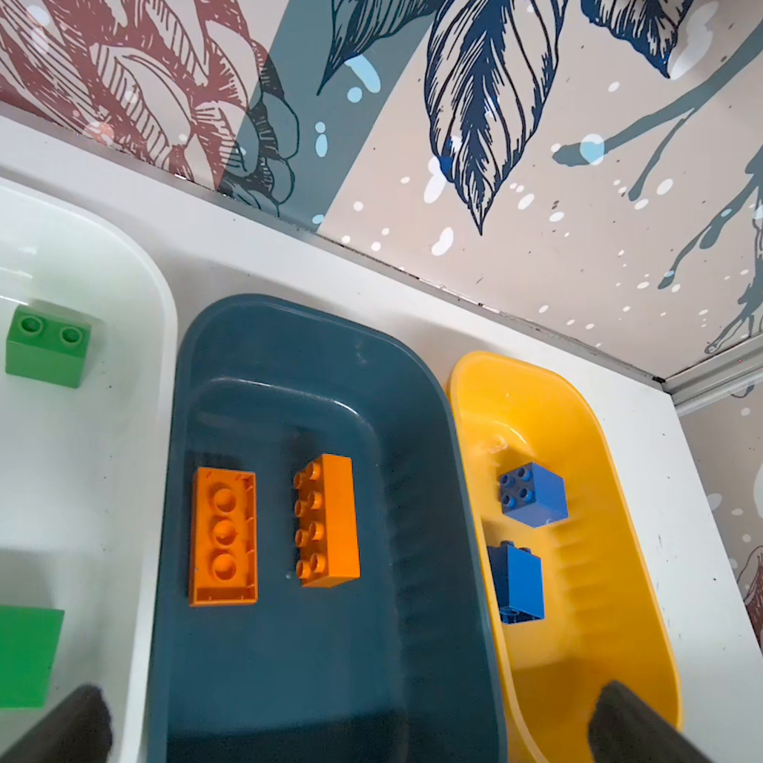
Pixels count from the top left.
Sideways bump of the orange brick at 224,491 with the gripper: leading edge is left or right, camera view?
A) left
B) right
A
To set a sponge in the same half of the image as the blue brick at 530,488, should the robot put it in the left or right half?
A) right
B) left
A
If the small green brick at 46,345 and the blue brick at 530,488 were both pushed rightward across the camera's view, which of the small green brick at 46,345 or the blue brick at 530,488 would be in the lead?
A) the small green brick
B) the blue brick
B
If the camera pans right, will the yellow tub at 525,417 drift toward the middle of the frame?
A) no
B) yes
B
If the camera rolled a full turn around its lens axis, which side of the image would the yellow tub at 525,417 be on, left or right?
A) right
B) left
A
To keep a tool well away from the small green brick at 46,345, on which side of the orange brick at 224,491 should it wait, right or left in the image?
A) right
B) left
A
